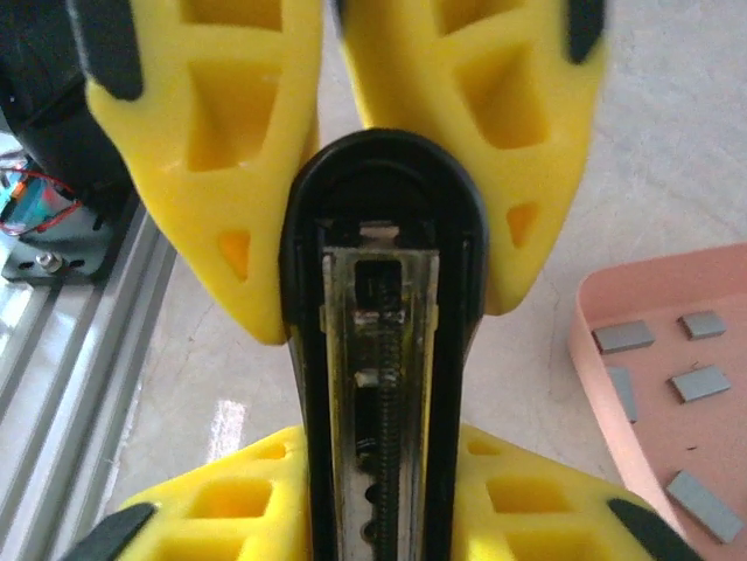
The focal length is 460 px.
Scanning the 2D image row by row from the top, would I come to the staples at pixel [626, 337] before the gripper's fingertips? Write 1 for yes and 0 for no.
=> 1.
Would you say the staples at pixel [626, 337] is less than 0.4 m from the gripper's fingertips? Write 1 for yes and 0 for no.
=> 1
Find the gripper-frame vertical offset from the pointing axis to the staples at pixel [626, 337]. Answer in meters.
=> Down 0.06 m.
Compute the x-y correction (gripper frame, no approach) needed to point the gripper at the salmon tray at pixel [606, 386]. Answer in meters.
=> Right 0.10 m and down 0.05 m.
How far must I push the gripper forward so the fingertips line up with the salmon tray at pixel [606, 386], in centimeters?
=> ~9 cm.
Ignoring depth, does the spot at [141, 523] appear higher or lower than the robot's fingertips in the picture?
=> Lower.
